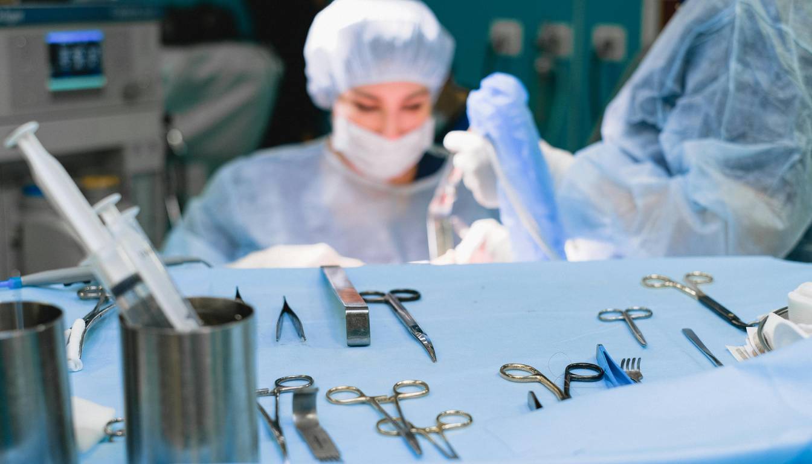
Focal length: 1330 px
Which one is more distant from the lens: the spot at (x=217, y=310) or the face mask at (x=380, y=148)?
A: the spot at (x=217, y=310)
B: the face mask at (x=380, y=148)
Answer: B
How much distance lies between the metal forceps at (x=550, y=383) and the surgical gown at (x=310, y=209), point to point?
A: 1.1 metres
B: 3.3 metres
C: 1.9 metres
D: 5.7 metres
Answer: A
which is nearer, the surgical gown at (x=310, y=209) or the metal forceps at (x=550, y=383)
A: the surgical gown
B: the metal forceps
Answer: B
distance camera the metal container rim at (x=196, y=331)
A: 1.8 metres
B: 3.7 metres
C: 0.9 metres
Answer: C
Let me know the depth of the spot at (x=412, y=273).
A: 5.8 metres
B: 1.3 metres
C: 0.6 metres
D: 2.7 metres
Answer: B
camera to the spot at (x=412, y=294) distance pls
A: 1.2 metres
B: 1.9 metres
Answer: A
